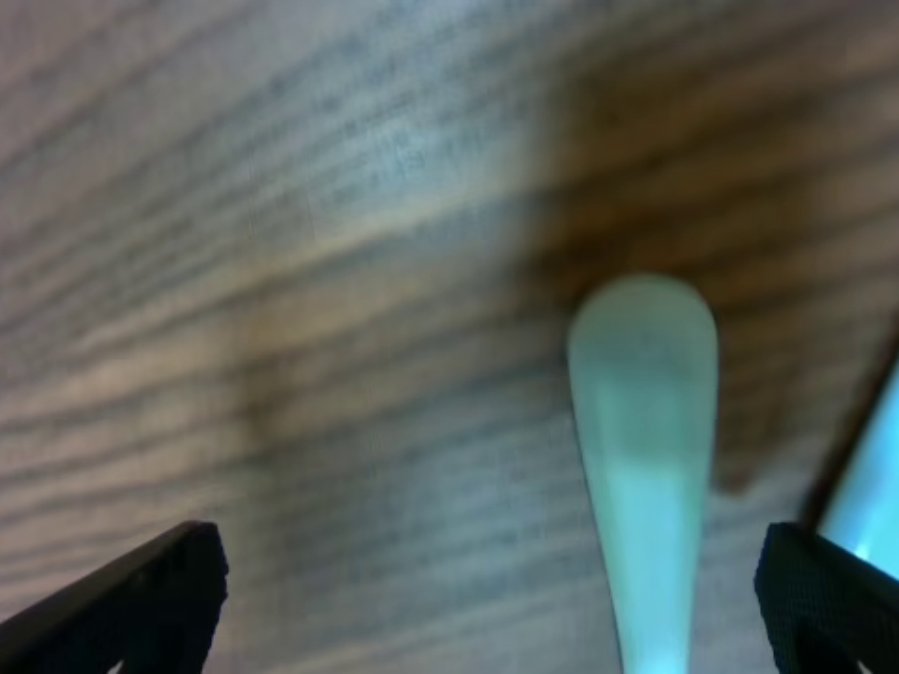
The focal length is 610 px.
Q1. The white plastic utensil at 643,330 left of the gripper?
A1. no

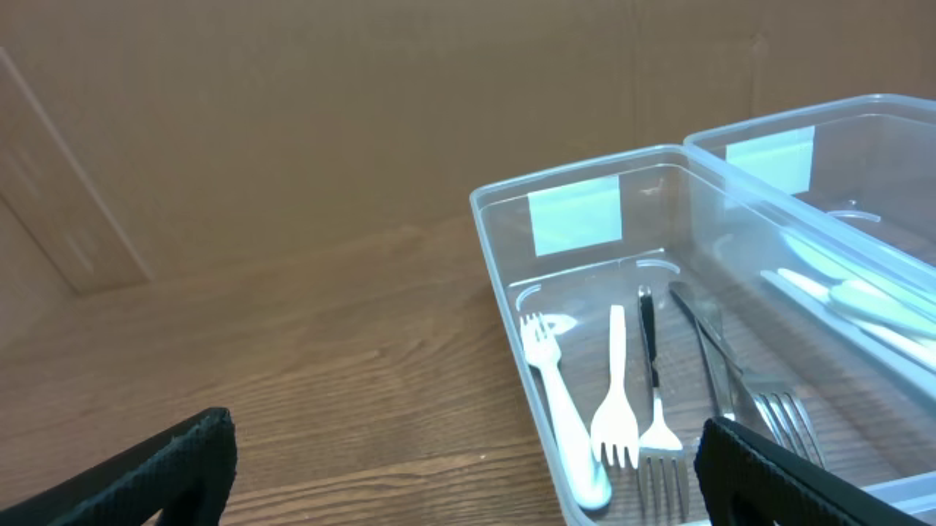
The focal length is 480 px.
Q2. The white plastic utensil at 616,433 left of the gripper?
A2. no

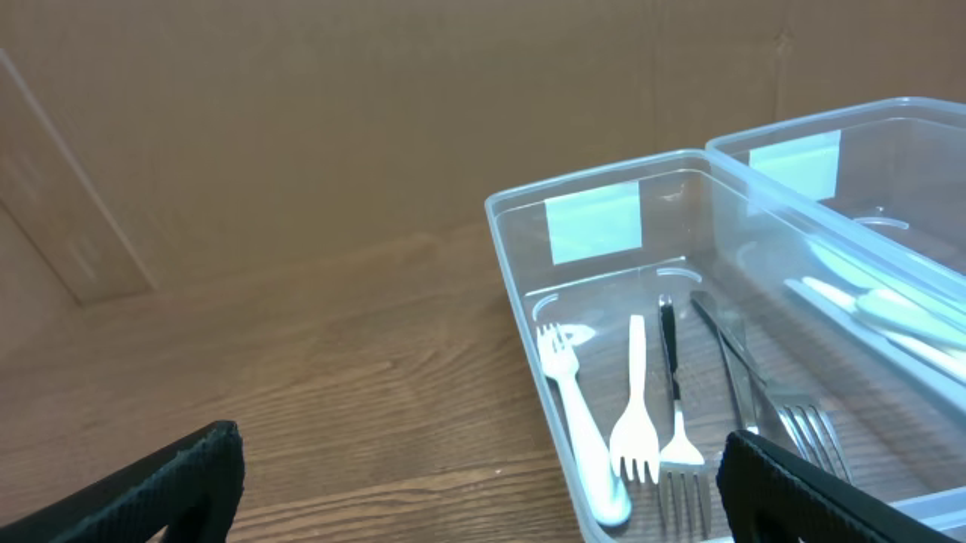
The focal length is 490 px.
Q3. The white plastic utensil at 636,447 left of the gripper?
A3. no

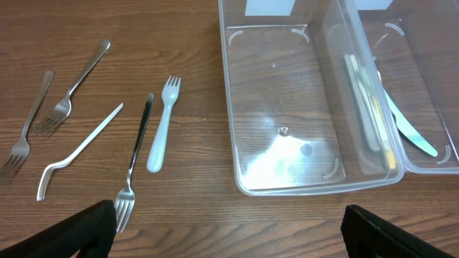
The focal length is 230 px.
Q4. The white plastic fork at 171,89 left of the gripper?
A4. yes

